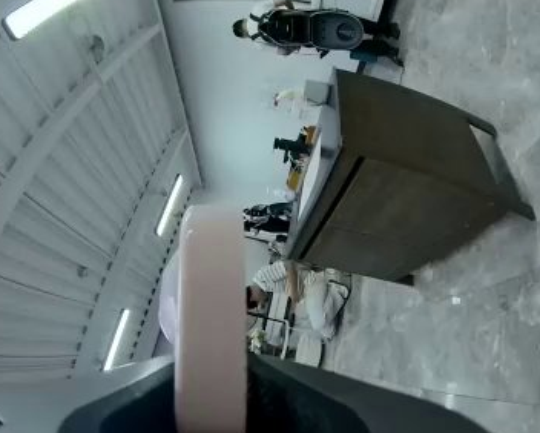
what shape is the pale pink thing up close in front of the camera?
long rectangle with rounded corners
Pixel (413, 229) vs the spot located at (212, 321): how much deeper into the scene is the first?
By about 2.6 feet.
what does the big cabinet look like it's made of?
It looks like dark brown wood.
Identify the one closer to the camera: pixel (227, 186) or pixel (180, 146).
That's pixel (180, 146).
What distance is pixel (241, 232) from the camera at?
Pixel (241, 232) sits about 0.3 feet away.
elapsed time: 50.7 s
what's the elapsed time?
The elapsed time is 50.7 s.
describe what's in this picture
A sideways view of a large indoor room with a cluttered cabinet, a few people around it, and a pale object close to the camera.
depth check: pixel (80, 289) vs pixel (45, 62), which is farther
Pixel (80, 289) sits farther back.
